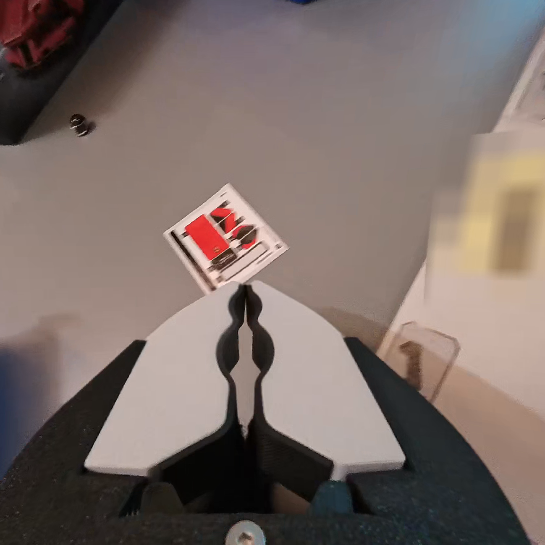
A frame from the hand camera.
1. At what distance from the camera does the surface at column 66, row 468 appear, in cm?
Around 5.7 cm.
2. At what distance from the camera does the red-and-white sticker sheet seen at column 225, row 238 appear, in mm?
Around 208 mm.
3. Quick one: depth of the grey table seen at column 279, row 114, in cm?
Around 24.5 cm.
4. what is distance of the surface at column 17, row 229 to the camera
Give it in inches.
Around 9.9 in.
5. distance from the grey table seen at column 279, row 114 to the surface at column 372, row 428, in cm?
Around 22.4 cm.
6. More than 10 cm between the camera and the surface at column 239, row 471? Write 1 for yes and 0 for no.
1
